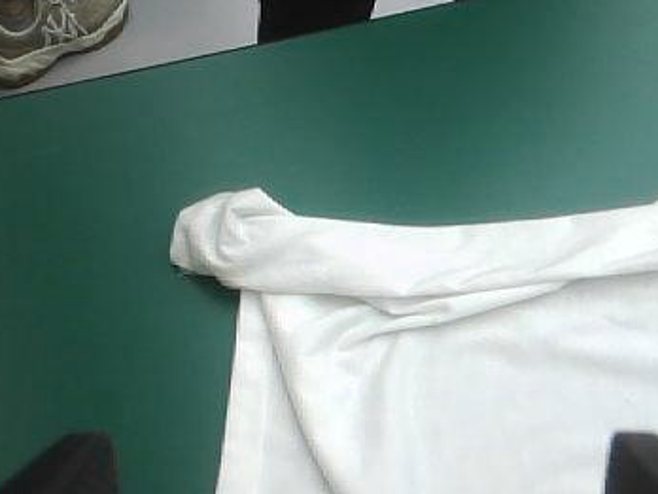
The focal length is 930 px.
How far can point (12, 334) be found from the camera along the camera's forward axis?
21.21 inches

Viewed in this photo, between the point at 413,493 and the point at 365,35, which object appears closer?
the point at 413,493

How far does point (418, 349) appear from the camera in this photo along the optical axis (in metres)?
0.516

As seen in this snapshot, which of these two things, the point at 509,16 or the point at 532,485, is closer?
the point at 532,485

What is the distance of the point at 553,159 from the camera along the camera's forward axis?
1.921 ft

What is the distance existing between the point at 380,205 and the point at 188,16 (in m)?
1.335

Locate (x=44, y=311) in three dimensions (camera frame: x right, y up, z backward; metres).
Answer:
(-0.164, -0.037, -0.545)

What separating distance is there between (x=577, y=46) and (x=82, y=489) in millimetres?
589

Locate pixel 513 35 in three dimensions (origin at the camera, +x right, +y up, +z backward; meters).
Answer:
(0.127, 0.146, -0.643)

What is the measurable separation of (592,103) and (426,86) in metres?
0.109

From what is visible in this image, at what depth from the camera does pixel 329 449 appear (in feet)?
1.583

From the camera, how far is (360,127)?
1.989 feet

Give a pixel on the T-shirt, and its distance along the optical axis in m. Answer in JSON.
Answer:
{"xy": [575, 394], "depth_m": 0.499}

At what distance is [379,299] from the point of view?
20.61 inches

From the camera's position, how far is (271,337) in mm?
525

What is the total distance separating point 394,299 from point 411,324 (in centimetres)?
1.7

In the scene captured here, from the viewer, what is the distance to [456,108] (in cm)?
61.1

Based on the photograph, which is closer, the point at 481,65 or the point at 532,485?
the point at 532,485
